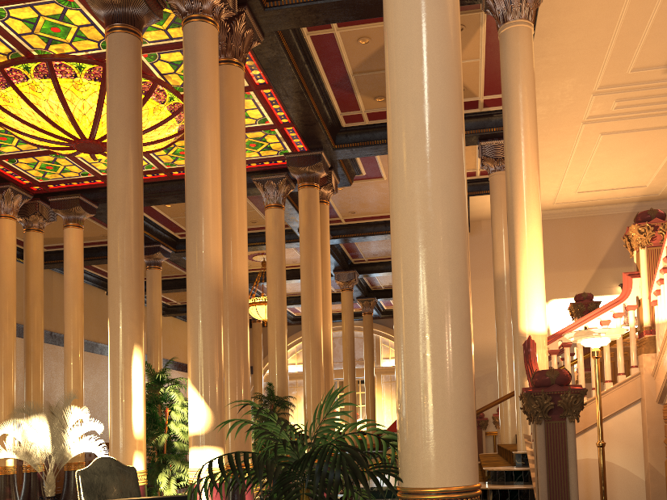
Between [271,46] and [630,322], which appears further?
[271,46]

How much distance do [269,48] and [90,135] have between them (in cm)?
317

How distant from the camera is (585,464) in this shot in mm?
6684

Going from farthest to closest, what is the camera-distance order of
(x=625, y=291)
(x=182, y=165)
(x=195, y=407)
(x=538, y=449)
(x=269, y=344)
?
1. (x=182, y=165)
2. (x=269, y=344)
3. (x=625, y=291)
4. (x=195, y=407)
5. (x=538, y=449)

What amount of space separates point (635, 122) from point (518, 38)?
18.7ft

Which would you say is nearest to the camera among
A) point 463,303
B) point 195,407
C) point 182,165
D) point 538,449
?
point 463,303

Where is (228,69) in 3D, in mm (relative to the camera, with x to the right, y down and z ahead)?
(-1179, -1943, 8385)

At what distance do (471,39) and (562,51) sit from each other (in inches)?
57.9

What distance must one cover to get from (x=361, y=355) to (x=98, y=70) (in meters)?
20.1

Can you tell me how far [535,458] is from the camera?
207 inches

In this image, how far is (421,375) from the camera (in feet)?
9.57

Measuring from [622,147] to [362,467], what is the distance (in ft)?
39.2

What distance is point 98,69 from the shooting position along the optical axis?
9895mm

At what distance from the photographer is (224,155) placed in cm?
812

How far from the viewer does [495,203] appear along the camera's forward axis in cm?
1181

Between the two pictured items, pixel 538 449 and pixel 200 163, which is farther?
pixel 200 163

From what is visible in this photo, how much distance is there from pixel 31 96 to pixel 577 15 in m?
7.14

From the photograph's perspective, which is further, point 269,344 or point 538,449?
point 269,344

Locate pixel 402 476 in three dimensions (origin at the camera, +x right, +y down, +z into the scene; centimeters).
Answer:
(31, 96, 290)

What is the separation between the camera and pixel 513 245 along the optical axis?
7.30 m

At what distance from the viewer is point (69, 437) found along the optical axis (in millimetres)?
12752

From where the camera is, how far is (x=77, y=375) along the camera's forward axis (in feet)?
42.9

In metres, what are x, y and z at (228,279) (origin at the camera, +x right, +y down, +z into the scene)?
(-1.13, 0.32, 7.76)
